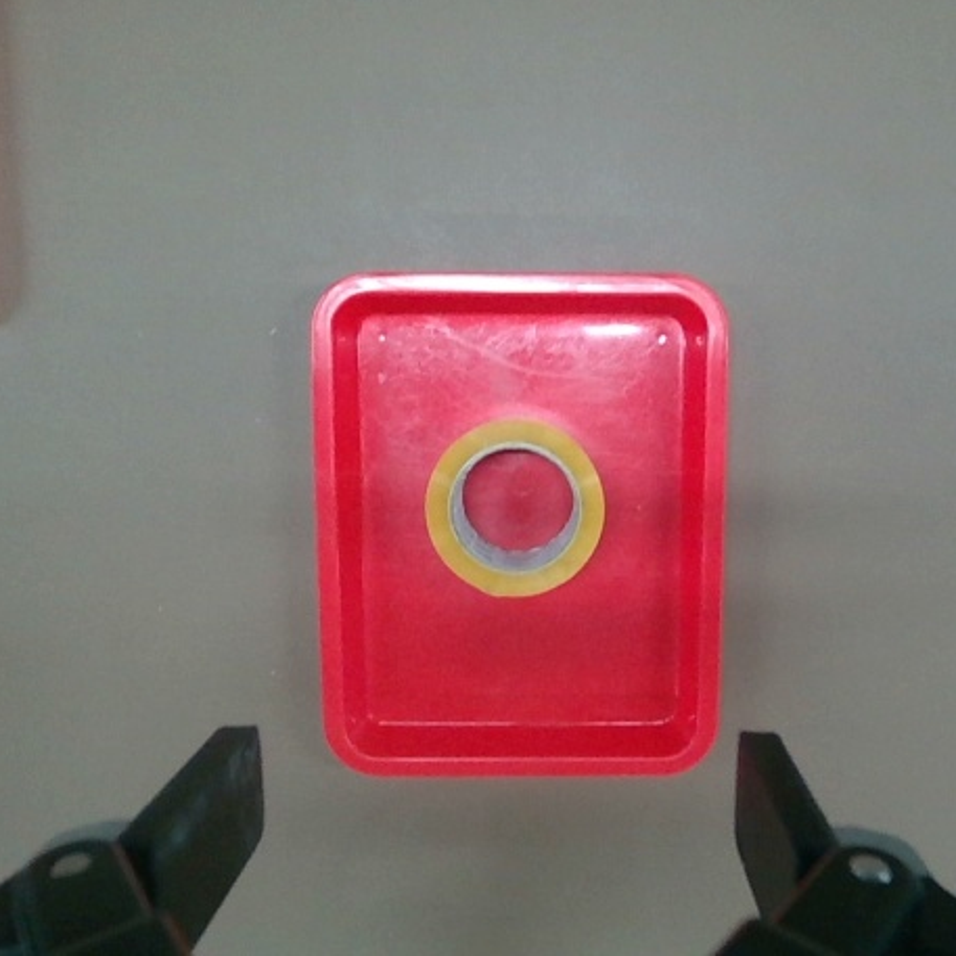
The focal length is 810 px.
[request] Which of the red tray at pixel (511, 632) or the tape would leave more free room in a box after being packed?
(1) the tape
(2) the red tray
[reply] (1)
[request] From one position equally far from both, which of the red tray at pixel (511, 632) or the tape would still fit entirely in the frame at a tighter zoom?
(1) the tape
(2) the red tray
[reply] (1)
